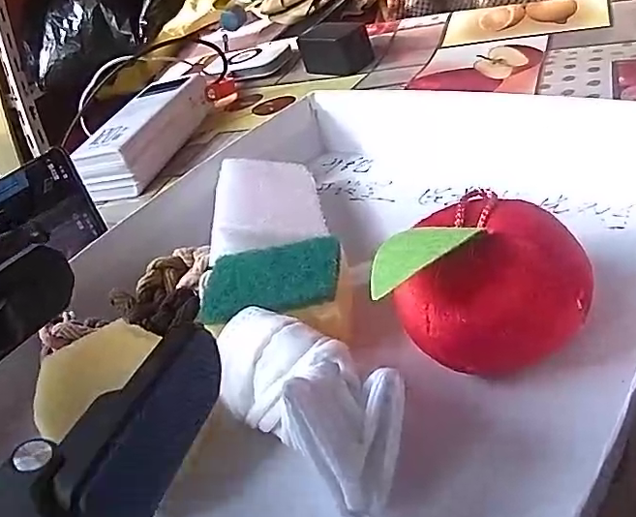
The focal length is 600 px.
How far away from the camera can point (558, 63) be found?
39.8 cm

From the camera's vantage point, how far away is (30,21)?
1.006m

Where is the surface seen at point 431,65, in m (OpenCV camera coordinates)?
(0.094, -0.164, 0.484)

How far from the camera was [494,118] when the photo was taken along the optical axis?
0.288m

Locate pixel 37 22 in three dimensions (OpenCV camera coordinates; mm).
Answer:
(-574, -416, 1014)

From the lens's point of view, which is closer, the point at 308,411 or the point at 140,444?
the point at 140,444

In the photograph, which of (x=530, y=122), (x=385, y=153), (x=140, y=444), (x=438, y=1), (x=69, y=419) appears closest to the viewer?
(x=140, y=444)

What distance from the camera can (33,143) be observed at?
1.065 m

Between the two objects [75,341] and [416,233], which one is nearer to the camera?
[416,233]

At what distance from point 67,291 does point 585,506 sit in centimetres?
13.5

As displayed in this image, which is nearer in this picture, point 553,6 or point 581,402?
point 581,402

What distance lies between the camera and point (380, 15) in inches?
31.16

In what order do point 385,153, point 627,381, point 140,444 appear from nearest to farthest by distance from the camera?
point 140,444 → point 627,381 → point 385,153

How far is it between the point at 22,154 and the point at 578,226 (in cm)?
111.5

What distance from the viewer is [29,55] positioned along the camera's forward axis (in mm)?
1014

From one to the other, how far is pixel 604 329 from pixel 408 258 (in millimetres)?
82

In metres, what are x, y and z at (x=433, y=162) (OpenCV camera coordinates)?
(0.064, -0.053, 0.325)

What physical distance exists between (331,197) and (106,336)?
164 mm

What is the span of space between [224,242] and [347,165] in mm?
122

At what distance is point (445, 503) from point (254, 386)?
72 millimetres

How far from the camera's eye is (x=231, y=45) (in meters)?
0.849

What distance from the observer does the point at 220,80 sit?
0.559 meters

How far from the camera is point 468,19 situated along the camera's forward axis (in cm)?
52.9
